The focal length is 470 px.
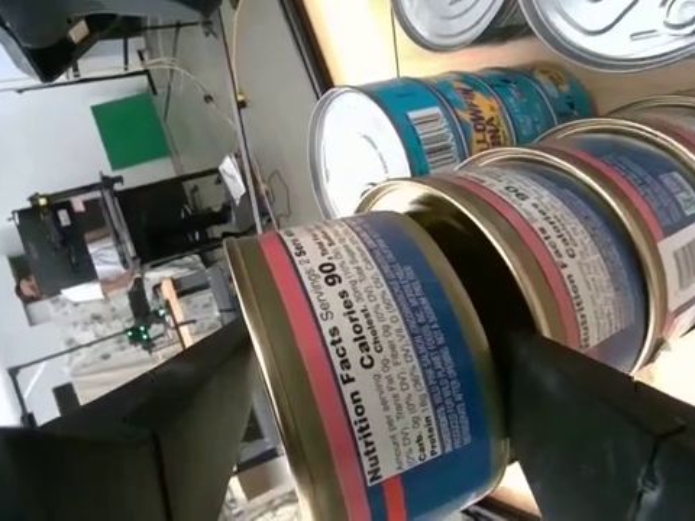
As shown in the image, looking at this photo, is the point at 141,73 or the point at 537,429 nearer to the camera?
the point at 537,429

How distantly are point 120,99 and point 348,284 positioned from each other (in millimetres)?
5513

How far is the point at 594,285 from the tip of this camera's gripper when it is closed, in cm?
5.5

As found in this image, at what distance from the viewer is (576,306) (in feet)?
0.358

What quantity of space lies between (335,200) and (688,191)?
0.153 meters

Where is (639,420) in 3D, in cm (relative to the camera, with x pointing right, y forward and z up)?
(3.9, 6.4, -2.2)

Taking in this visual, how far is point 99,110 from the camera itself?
467.1cm

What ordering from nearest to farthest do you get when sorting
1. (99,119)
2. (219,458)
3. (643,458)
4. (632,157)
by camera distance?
(643,458) → (219,458) → (632,157) → (99,119)

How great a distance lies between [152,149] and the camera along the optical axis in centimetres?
489.5

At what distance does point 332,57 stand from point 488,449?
0.500 meters

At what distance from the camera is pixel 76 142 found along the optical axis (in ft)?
14.229

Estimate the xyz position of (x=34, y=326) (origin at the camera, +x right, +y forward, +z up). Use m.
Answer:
(-2.698, 3.868, -0.567)

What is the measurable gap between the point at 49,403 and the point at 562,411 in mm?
4345

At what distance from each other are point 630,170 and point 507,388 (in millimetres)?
77

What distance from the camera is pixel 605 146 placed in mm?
140

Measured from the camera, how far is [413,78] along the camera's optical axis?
21.5 cm

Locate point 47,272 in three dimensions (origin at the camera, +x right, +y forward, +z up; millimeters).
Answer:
(-1769, 2655, -72)

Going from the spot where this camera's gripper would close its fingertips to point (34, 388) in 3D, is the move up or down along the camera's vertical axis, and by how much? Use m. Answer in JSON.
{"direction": "down", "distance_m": 0.986}

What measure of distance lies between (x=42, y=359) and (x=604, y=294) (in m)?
4.413

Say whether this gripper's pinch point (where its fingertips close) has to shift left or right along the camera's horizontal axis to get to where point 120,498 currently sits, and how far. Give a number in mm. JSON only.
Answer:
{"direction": "left", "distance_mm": 31}

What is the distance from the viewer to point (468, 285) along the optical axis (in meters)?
0.114

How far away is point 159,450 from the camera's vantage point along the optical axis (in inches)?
2.38

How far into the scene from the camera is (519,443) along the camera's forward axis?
3.64 inches

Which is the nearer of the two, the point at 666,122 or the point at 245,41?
the point at 666,122

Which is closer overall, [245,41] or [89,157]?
[245,41]

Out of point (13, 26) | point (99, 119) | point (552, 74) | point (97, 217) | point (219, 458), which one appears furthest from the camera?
point (99, 119)

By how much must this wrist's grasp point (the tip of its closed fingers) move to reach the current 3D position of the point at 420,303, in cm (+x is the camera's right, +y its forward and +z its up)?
(0.9, -1.7, 1.2)
